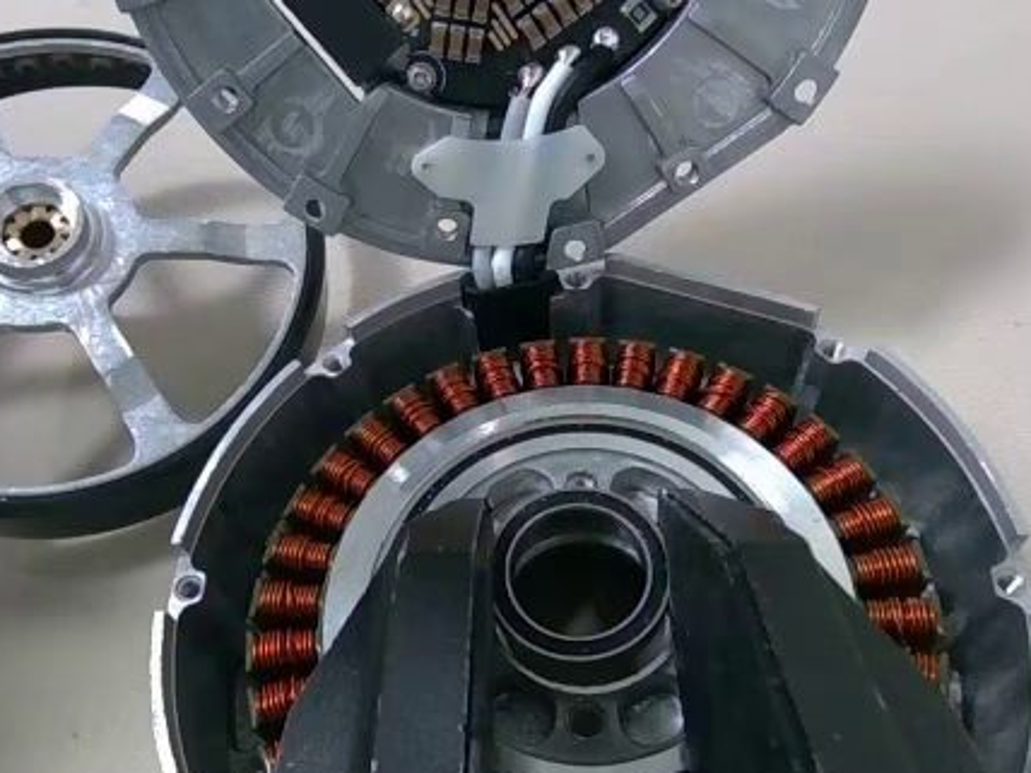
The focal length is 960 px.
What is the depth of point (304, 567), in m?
0.11
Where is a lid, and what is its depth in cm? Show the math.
Position in the image: (350, 8)
Endpoints: (152, 54), (839, 54)
Apparent span = 839 - 152 = 687 px
Actual span: about 8.4 cm
Distance from the camera = focal length * actual span / apparent span = 960 * 8.4 / 687 = 11.7 cm
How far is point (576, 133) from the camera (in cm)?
11.8
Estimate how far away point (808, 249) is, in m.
0.17
